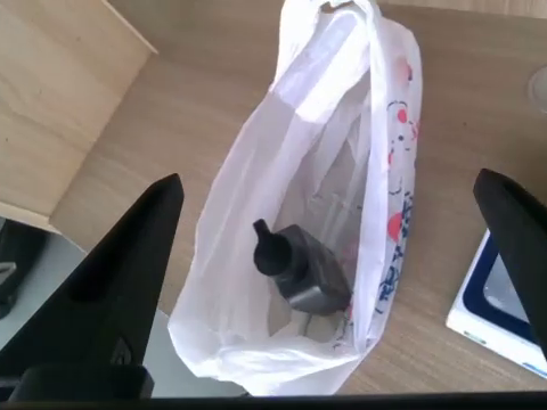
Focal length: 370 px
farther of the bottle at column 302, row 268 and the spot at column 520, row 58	the spot at column 520, row 58
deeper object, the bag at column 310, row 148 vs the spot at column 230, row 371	the bag at column 310, row 148
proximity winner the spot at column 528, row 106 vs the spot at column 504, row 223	the spot at column 504, row 223
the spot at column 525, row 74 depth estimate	36.6 centimeters
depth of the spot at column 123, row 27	59.0 centimeters
